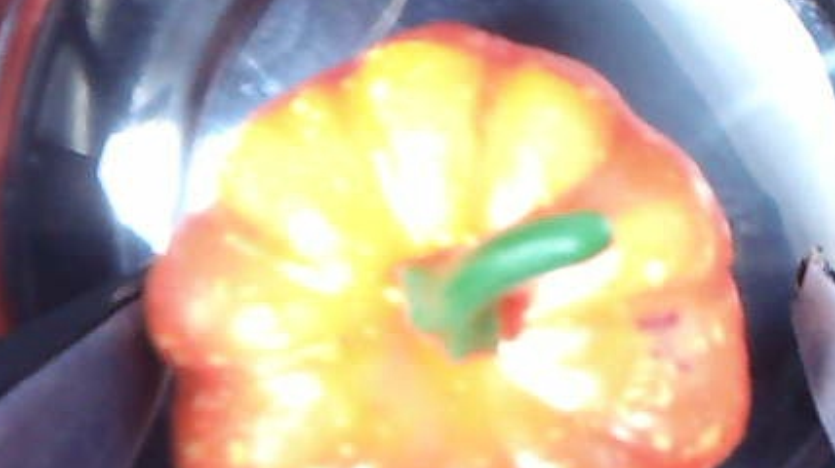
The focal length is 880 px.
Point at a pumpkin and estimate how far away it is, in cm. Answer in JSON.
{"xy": [447, 312], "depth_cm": 8.8}
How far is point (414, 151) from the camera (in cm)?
9.6
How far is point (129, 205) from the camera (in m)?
0.150
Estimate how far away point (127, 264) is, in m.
0.149
